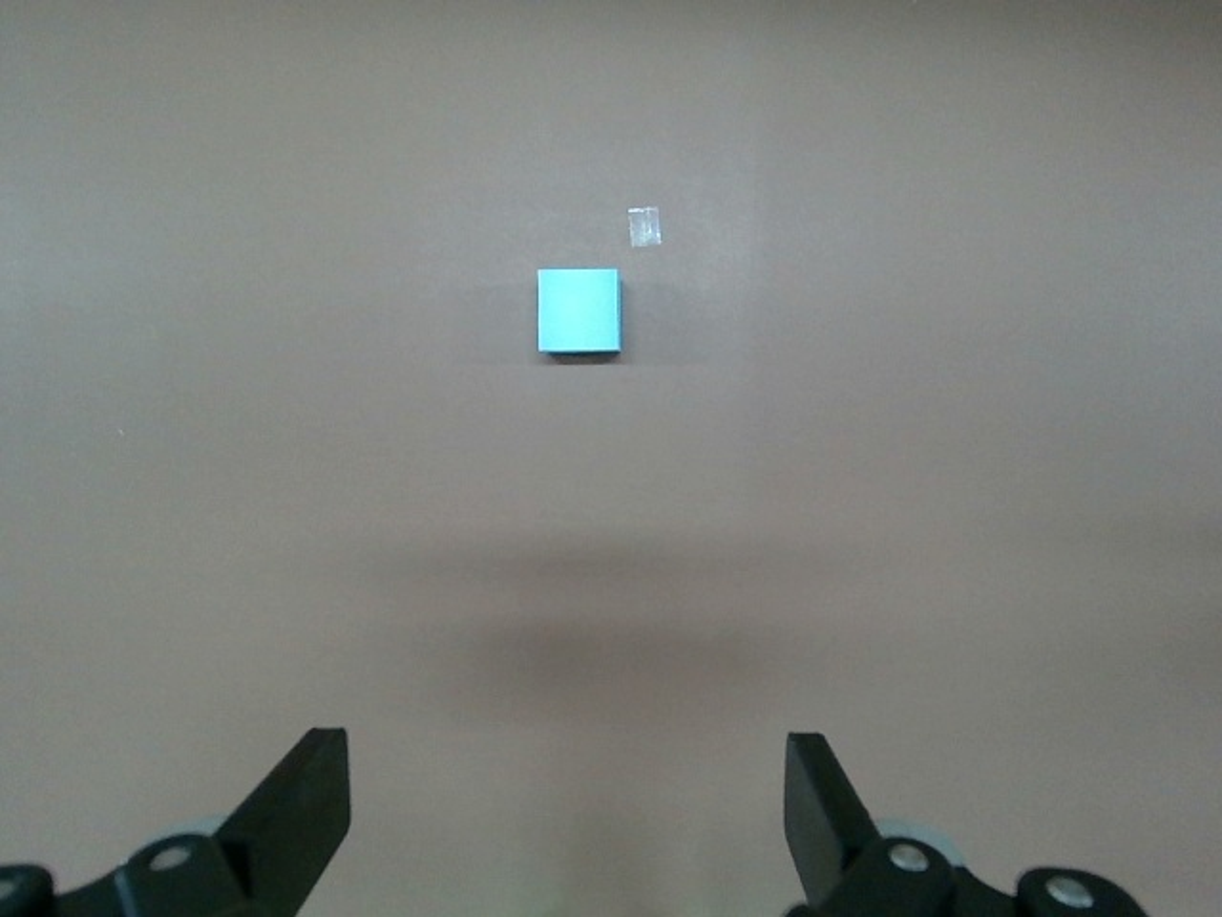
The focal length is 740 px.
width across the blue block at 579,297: 6.1 centimetres
